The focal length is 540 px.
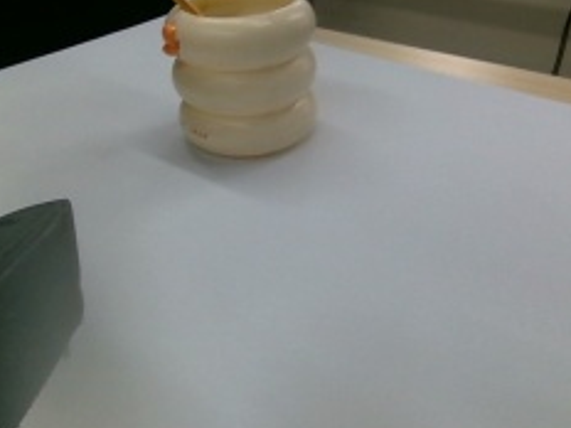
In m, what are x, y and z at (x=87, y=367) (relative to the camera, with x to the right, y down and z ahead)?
(-0.087, 0.068, 0.239)

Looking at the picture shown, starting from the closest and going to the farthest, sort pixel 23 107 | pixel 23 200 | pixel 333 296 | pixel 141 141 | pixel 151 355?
pixel 151 355 → pixel 333 296 → pixel 23 200 → pixel 141 141 → pixel 23 107

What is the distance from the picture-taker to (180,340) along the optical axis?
9.80 inches

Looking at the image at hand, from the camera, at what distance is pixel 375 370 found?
0.23 metres

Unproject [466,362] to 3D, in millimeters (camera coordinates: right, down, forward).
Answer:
(76, 63, 229)

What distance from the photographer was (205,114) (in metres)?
0.36

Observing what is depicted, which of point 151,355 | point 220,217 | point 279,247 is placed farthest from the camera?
point 220,217

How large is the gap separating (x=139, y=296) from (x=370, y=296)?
11.6 centimetres

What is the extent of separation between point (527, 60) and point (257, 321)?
145.1 centimetres

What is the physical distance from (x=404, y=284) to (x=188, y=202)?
14.5 cm

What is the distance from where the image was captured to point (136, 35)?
62.8 cm

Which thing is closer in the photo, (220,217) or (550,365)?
(550,365)

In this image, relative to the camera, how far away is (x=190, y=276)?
28.3 centimetres

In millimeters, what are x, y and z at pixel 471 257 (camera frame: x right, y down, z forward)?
(97, 22, 282)

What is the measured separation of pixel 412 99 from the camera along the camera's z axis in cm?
43.8

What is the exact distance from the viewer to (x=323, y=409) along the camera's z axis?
216mm

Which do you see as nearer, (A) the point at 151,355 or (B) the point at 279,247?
(A) the point at 151,355

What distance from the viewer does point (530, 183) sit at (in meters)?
0.33

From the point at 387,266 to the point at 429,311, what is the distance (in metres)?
0.04

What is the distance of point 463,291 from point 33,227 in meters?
0.23

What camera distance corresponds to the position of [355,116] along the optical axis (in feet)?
1.38

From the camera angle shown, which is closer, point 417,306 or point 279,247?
point 417,306

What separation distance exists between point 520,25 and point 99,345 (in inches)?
58.36
